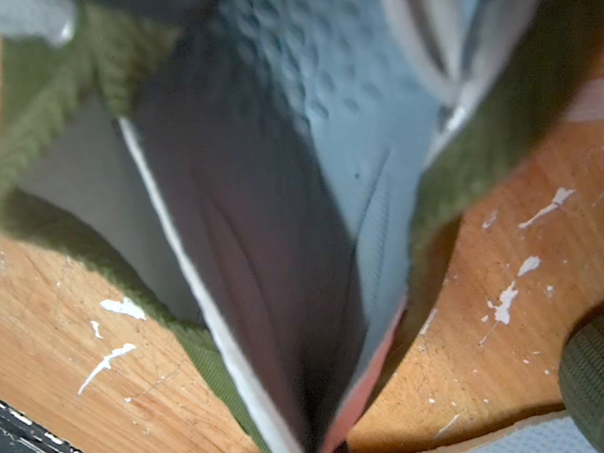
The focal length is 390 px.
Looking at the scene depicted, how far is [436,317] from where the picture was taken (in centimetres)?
17.0

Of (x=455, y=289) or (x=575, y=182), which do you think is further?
(x=455, y=289)

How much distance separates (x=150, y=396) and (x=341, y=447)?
0.15 metres

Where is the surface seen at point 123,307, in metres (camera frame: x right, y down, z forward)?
(-0.082, 0.035, 0.180)

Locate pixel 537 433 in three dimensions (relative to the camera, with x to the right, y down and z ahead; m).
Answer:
(0.116, 0.095, 0.186)

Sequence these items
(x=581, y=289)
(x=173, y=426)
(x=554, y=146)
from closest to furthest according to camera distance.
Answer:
1. (x=554, y=146)
2. (x=581, y=289)
3. (x=173, y=426)

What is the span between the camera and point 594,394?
14.6cm

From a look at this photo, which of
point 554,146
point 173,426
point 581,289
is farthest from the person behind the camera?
point 173,426

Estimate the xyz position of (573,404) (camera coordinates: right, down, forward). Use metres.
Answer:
(0.114, 0.070, 0.158)

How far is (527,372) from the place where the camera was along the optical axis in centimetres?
18.0

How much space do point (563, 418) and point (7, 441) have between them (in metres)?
0.31

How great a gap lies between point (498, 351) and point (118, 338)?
18.0 cm

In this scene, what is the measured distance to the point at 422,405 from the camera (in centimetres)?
19.4

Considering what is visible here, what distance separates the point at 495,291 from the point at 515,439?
0.08 meters

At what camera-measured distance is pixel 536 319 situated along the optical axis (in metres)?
0.17

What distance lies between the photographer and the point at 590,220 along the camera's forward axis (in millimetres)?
145

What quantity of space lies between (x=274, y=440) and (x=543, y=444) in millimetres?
181

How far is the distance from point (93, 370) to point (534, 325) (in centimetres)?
21.3

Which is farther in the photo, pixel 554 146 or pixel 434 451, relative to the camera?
pixel 434 451

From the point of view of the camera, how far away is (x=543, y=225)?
0.484 feet

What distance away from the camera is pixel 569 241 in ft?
0.49

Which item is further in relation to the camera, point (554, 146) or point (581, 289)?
point (581, 289)

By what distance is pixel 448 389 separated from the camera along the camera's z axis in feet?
0.62
